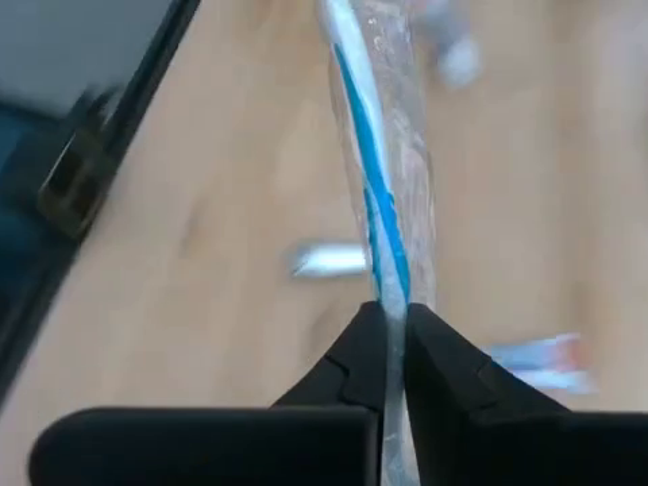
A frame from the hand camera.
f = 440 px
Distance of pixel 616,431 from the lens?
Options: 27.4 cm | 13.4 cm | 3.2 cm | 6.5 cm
3.2 cm
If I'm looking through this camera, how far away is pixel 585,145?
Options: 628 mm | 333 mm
333 mm
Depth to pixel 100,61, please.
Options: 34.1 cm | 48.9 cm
34.1 cm
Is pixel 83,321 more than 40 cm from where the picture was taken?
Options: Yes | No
No
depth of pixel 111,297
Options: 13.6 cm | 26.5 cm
26.5 cm
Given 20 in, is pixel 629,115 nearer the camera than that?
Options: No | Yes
Yes
